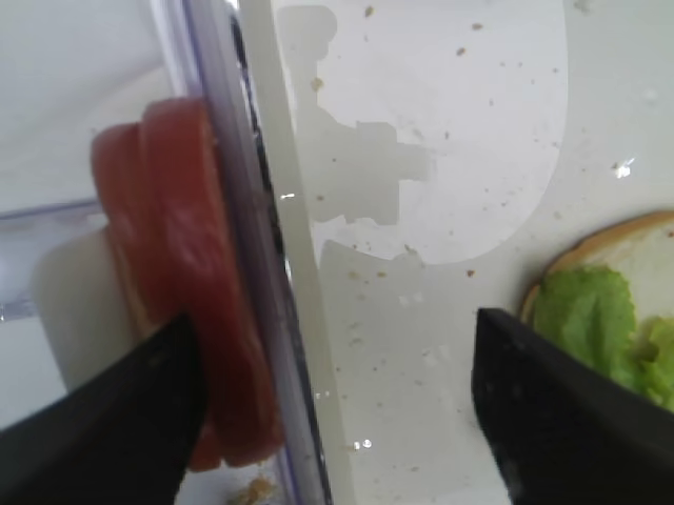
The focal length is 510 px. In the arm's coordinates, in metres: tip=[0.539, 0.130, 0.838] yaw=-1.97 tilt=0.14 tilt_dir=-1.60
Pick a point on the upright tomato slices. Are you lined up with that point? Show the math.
Upright tomato slices: at (179, 264)
Spot straight below the gripper: (317, 258)
Offset right in the image ≈ -0.034 m
Offset up in the image ≈ 0.025 m
Image right, in the arm's axes = (cos(yaw), sin(yaw)) = (cos(-1.97), sin(-1.97)) = (-0.389, -0.921)
Image up, in the arm's axes = (-sin(yaw), cos(yaw)) = (0.921, -0.389)
Move = offset right · image right + offset up · image up = -0.034 · (-0.389, -0.921) + 0.025 · (0.921, -0.389) = (0.036, 0.022) m
Goal = tip + move = (0.539, 0.130) + (0.036, 0.022) = (0.575, 0.152) m
Distance to move = √(0.036² + 0.022²) = 0.042 m
Lined up (within 0.02 m)? 0.042 ≥ 0.02, so no
